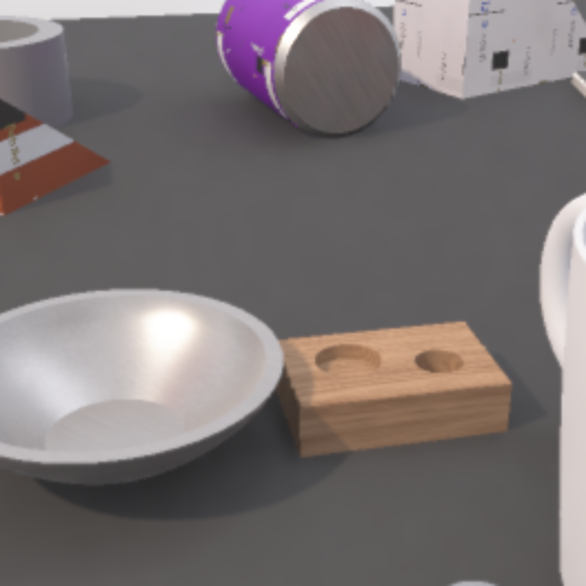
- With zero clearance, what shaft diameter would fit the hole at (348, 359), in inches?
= 0.8
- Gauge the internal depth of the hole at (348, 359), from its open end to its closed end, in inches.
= 0.2
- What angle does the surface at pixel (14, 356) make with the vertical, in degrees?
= 44
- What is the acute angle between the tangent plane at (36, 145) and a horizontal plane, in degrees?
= 90
